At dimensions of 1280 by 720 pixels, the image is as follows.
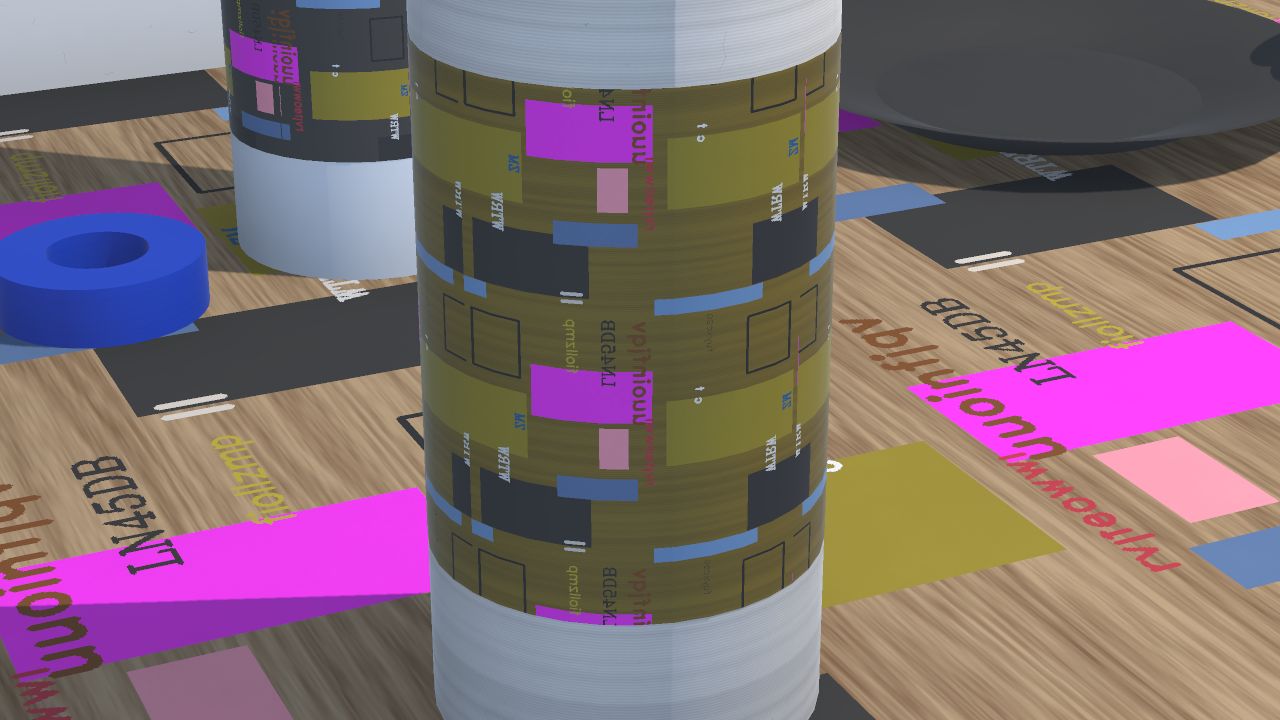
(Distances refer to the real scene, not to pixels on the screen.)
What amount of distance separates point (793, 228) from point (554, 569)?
0.281ft

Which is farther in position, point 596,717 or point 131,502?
point 131,502

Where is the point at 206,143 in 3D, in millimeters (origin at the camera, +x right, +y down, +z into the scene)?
(-162, -81, 906)

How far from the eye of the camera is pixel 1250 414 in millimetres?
686

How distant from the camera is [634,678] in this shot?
1.651 ft

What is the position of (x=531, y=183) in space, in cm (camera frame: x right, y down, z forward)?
(-2.1, -3.4, 46.3)

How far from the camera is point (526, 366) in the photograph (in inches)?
18.87

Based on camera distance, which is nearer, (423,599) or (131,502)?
(423,599)

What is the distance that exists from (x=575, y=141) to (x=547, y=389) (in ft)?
0.173

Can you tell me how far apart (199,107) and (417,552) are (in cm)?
38.4

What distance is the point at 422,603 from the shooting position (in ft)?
1.926

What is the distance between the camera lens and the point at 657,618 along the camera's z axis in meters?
0.498

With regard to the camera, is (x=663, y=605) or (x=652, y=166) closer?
(x=652, y=166)

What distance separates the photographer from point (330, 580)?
0.598 metres

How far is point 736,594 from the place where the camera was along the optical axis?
502mm

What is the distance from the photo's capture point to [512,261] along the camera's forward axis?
1.547 ft

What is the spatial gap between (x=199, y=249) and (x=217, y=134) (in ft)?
0.565

